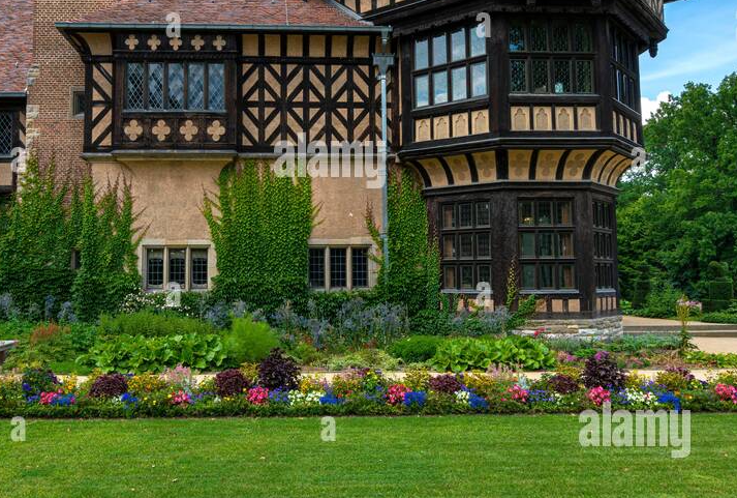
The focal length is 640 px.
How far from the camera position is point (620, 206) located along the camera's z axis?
40.1 m

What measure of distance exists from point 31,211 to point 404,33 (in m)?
10.6

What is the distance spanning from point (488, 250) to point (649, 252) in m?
18.2

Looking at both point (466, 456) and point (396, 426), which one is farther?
point (396, 426)

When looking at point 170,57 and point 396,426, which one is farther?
point 170,57

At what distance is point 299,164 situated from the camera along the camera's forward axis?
16310mm

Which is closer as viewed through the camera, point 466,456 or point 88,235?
point 466,456

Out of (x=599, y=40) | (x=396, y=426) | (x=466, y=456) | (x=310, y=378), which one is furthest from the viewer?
(x=599, y=40)

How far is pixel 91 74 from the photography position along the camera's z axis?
15.7 meters

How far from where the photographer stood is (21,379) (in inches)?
365

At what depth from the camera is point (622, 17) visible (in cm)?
1512

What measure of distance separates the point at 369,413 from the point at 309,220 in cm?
822

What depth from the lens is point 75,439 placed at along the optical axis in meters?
7.31

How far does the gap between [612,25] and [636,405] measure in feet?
32.3

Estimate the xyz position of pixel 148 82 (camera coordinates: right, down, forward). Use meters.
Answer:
(-5.62, -4.24, 15.61)

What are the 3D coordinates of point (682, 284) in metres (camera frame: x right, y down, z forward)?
(14.48, 1.56, 30.58)

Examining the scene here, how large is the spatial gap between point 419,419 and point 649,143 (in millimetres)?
34200

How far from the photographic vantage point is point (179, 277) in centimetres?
1644

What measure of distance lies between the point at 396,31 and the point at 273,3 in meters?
3.50

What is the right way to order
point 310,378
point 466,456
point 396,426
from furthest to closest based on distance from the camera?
point 310,378 > point 396,426 > point 466,456

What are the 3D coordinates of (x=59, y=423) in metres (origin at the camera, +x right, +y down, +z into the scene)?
(-3.96, 2.22, 8.04)

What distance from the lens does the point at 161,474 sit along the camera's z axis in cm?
613

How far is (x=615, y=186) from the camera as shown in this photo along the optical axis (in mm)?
17054
